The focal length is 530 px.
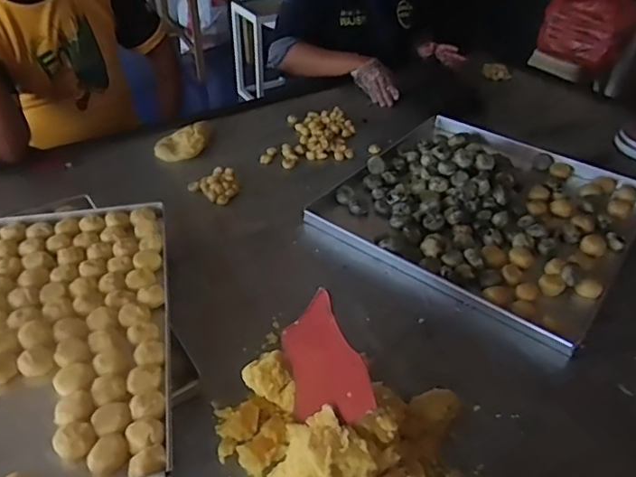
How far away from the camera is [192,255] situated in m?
0.934

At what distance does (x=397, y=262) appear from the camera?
0.865 m

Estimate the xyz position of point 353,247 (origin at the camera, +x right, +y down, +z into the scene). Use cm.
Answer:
(6.1, 1.5, 89.8)

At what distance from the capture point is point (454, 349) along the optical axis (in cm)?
76.4

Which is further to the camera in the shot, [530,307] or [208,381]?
[530,307]

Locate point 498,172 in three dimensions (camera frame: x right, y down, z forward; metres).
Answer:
(0.347, -0.128, 1.015)

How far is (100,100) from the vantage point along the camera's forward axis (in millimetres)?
1311

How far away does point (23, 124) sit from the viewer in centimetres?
110.4

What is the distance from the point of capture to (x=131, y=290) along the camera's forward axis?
760 mm

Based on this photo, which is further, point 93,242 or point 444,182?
point 444,182

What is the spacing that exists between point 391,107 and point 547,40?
1.455 meters

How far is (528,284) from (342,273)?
0.295 m

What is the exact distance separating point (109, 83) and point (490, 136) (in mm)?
923

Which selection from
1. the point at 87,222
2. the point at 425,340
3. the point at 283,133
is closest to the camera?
the point at 425,340

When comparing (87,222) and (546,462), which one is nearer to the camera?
(546,462)

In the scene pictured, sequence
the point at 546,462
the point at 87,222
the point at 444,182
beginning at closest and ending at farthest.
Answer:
the point at 546,462, the point at 87,222, the point at 444,182

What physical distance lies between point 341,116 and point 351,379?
2.731 feet

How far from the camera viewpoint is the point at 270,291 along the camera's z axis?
853 mm

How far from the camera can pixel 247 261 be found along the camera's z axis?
91.5 cm

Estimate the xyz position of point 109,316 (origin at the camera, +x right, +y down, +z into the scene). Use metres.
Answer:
(-0.280, 0.105, 0.715)

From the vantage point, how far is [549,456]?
2.026ft

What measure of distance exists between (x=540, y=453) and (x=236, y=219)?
0.626 meters

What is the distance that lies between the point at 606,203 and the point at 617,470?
1.861 ft
